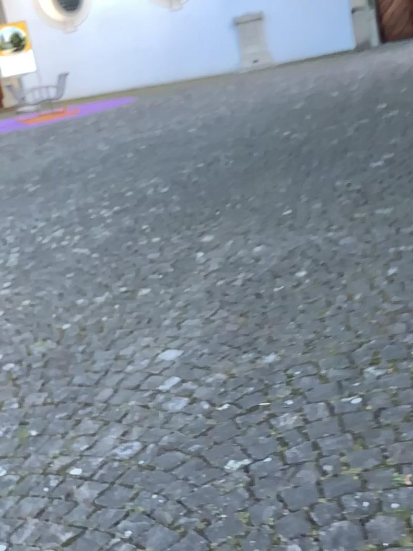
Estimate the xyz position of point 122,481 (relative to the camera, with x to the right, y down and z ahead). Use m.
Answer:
(-0.24, 0.60, 2.50)

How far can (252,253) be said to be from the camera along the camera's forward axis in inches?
175

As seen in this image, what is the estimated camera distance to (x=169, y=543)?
215cm

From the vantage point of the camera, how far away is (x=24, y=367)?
3590 mm

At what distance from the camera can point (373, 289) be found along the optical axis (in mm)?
3518

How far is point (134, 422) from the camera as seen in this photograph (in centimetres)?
285

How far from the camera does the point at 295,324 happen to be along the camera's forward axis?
334cm

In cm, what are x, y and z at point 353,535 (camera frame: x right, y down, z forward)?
(34, 61, 198)

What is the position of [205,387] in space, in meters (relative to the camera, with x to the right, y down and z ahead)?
(0.00, 0.39, 2.98)

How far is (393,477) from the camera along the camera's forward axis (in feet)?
7.11

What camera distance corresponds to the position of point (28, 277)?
196 inches

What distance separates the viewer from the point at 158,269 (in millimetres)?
4526

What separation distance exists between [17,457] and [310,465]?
3.38 ft
